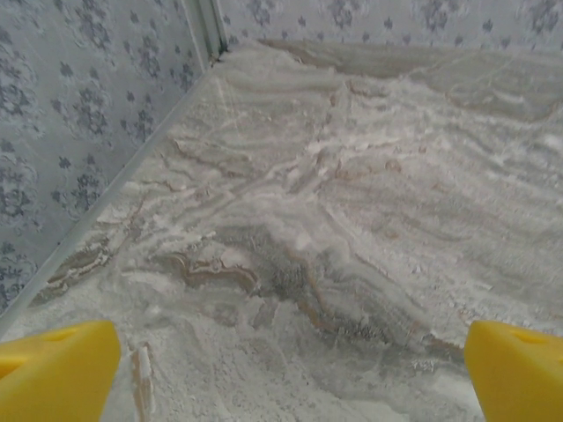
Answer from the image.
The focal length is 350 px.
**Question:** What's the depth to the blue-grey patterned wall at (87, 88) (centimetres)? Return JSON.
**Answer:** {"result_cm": 36.4}

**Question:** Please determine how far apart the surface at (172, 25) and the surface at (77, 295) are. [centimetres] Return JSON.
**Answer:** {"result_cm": 39.1}

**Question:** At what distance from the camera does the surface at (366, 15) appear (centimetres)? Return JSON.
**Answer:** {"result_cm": 45.3}

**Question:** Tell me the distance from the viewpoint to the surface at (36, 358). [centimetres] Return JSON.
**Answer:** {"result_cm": 7.0}

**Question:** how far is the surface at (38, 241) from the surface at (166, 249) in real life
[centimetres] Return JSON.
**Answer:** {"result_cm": 15.9}

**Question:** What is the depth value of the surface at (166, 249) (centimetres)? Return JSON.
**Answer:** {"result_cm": 26.6}

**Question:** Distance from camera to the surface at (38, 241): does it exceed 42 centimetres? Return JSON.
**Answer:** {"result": false}

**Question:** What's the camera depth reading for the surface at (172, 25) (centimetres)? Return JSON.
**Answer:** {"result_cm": 47.5}

